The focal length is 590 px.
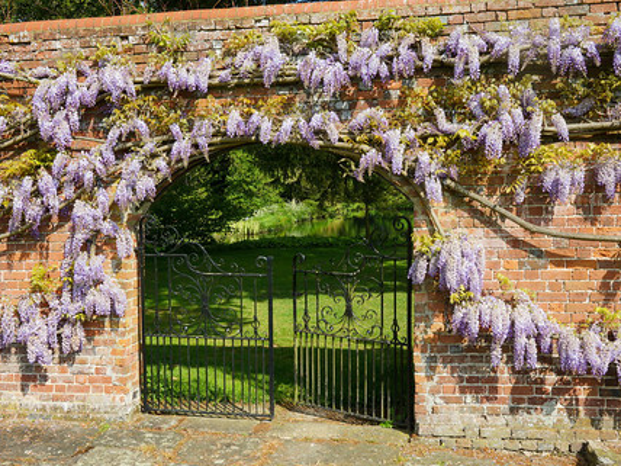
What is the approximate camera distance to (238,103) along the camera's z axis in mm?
5465

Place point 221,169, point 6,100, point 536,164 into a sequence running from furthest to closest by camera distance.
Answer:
point 221,169
point 6,100
point 536,164

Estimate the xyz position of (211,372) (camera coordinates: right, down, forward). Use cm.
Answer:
(-137, 192, 815)

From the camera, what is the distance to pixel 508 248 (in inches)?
200

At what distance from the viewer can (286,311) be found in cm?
1192

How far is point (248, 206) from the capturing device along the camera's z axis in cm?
2178

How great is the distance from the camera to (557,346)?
5016 mm

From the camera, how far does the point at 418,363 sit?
5.26 metres

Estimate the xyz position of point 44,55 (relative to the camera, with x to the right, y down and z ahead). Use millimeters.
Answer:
(-2621, -1745, 5751)

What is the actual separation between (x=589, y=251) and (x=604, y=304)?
46 cm

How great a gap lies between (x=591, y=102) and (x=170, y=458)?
466cm

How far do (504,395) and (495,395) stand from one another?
74 mm

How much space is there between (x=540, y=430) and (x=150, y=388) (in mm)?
4170

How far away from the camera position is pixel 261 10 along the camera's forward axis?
541cm

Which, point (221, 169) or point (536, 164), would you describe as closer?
point (536, 164)

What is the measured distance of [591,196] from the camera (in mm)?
4958

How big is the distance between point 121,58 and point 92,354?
2.88 meters

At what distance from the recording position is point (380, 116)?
513 cm

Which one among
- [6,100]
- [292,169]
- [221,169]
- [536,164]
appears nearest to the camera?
[536,164]

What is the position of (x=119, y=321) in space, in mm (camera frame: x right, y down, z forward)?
(-1863, 863, 5755)

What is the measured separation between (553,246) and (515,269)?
1.21ft

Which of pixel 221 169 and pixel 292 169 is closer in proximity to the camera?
pixel 292 169
